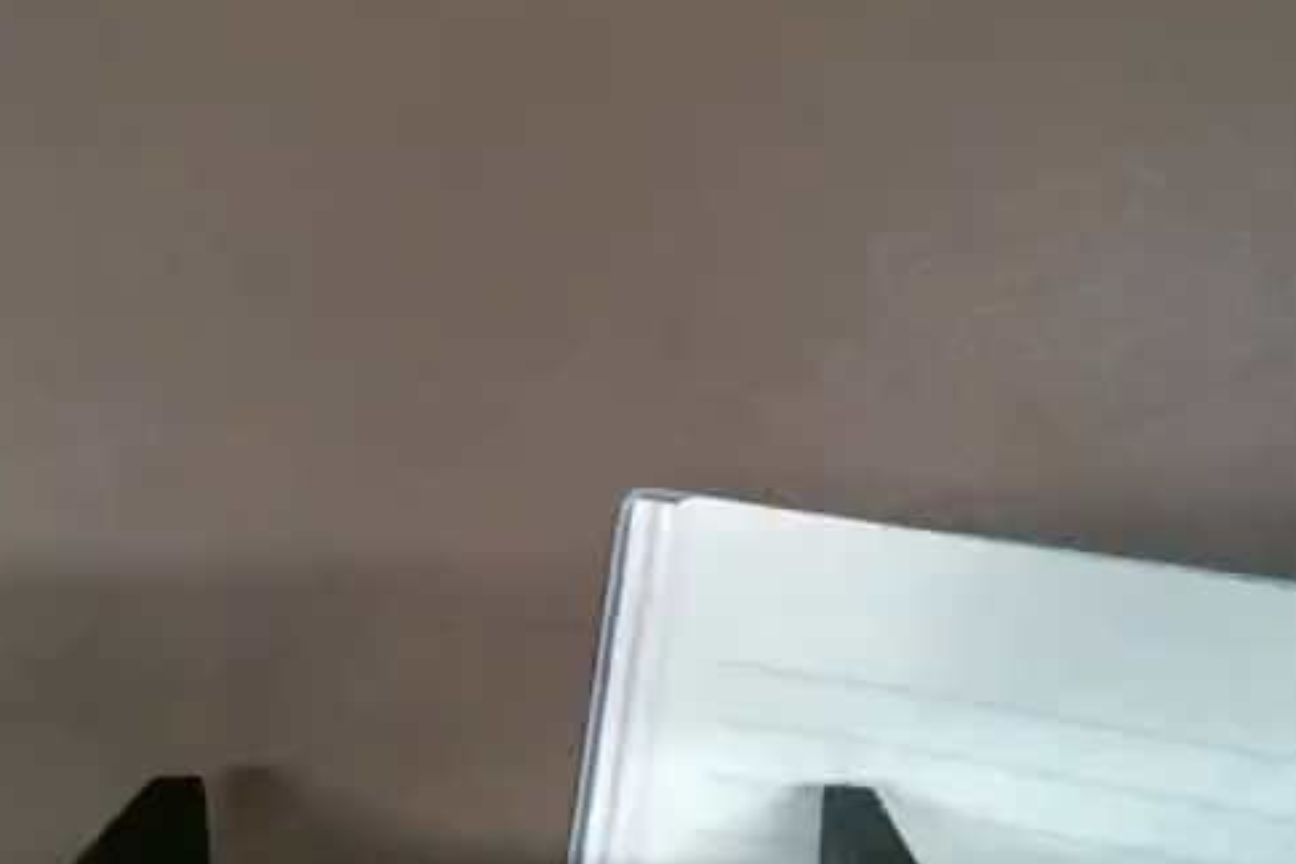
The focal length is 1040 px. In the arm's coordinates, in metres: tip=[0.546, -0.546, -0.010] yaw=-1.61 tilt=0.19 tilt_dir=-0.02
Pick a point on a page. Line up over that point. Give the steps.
Page: at (1049, 660)
Spot straight below the gripper: (518, 795)
Offset right in the picture ~ 0.073 m
Offset up in the picture ~ 0.023 m
Picture right, in the arm's axes = (cos(yaw), sin(yaw)) = (cos(-1.61), sin(-1.61)) = (-0.039, -0.999)
Picture up, in the arm's axes = (-sin(yaw), cos(yaw)) = (0.999, -0.039)
Move = offset right * picture right + offset up * picture up = 0.073 * (-0.039, -0.999) + 0.023 * (0.999, -0.039) = (0.020, -0.074) m
New position = tip + move = (0.546, -0.546) + (0.020, -0.074) = (0.566, -0.620) m
Distance to move = sqrt(0.020**2 + (-0.074)**2) = 0.077 m
Lined up before the move (within 0.02 m)? 0.077 >= 0.02, so no
